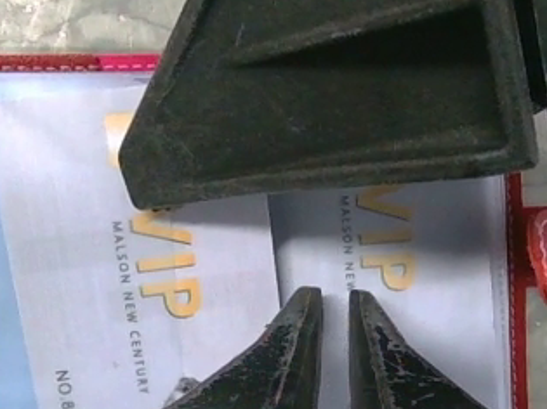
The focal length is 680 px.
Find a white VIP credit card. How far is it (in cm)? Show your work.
Pixel: (139, 302)
Edge pixels: (11, 269), (268, 220)
Span in pixels = sqrt((268 - 11)^2 + (269 - 220)^2) = 262 px
Physical span: about 5.5 cm
Distance = focal length * physical span / span in pixels = 680 * 5.5 / 262 = 14.3 cm
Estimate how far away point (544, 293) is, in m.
0.140
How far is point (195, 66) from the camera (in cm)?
12.0
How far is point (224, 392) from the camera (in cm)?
9.0
